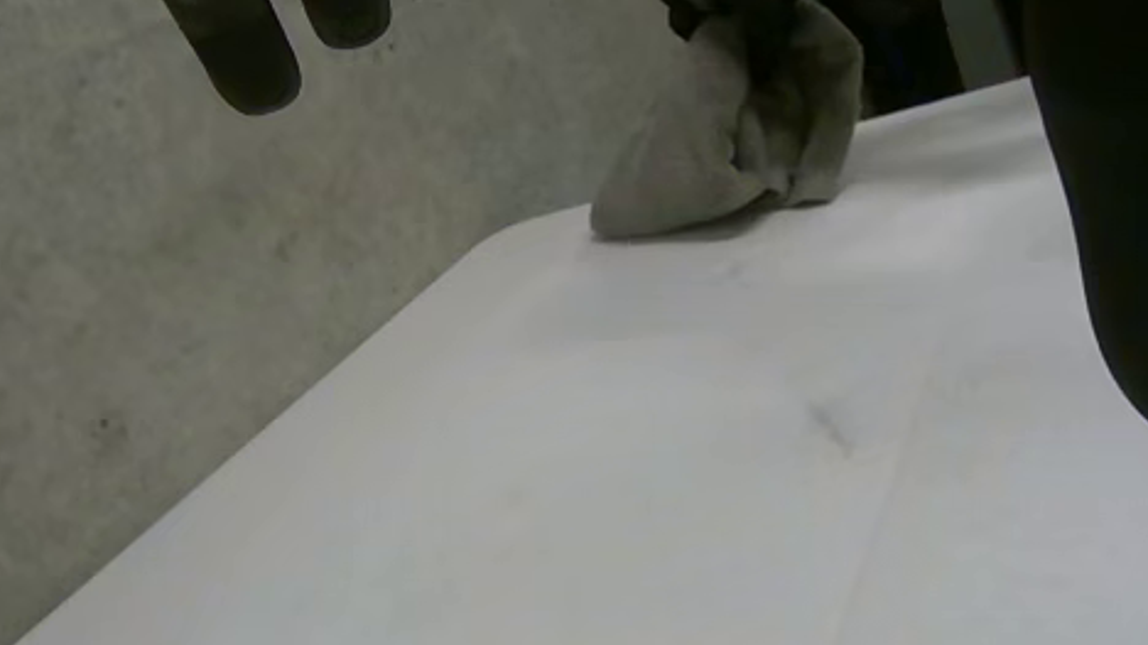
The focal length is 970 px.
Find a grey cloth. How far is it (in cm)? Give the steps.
Pixel: (739, 143)
Edges: (704, 25), (741, 212)
Span in pixels = √((741 − 704)² + (212 − 25)²) = 191 px
Real span ≈ 12.9 cm
Depth = focal length × real span ÷ span in pixels = 970 × 12.9 ÷ 191 = 65.5 cm
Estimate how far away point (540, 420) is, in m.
0.54
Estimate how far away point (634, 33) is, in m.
1.29
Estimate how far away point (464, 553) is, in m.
0.45
